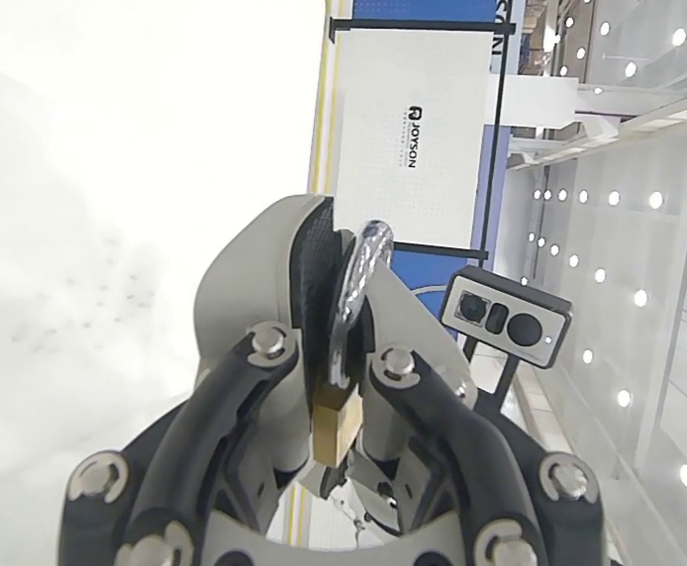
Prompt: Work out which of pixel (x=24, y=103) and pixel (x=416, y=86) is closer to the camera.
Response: pixel (x=24, y=103)

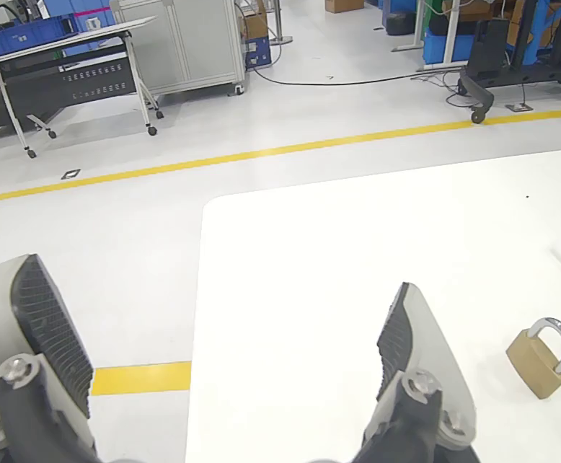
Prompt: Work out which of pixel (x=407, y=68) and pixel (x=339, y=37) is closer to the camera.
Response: pixel (x=407, y=68)

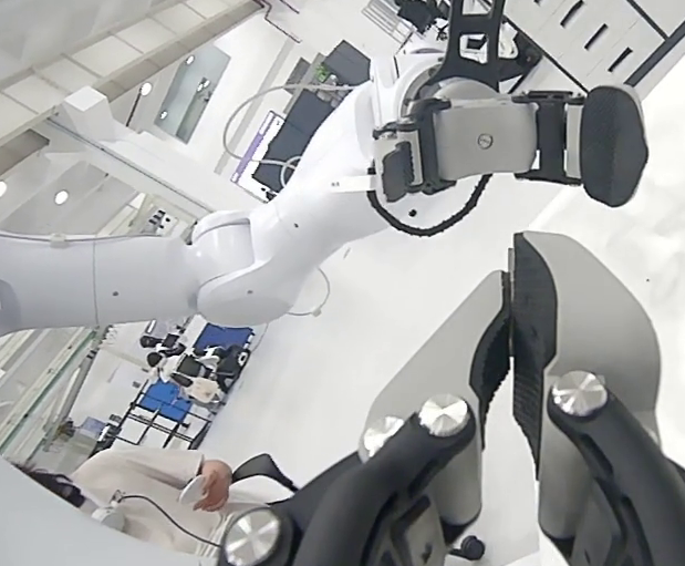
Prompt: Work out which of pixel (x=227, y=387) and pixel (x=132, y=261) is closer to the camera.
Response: pixel (x=132, y=261)

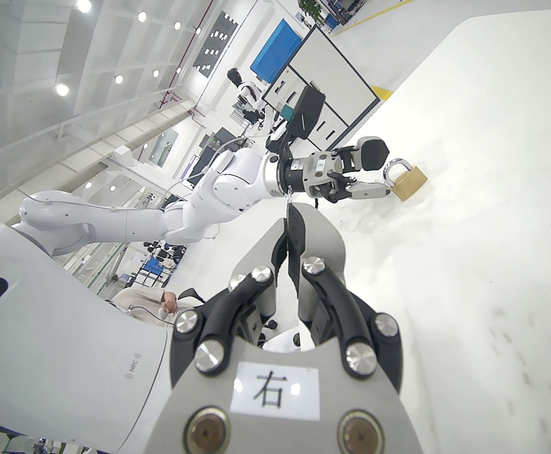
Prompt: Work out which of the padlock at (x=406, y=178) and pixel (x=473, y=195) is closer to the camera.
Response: pixel (x=473, y=195)

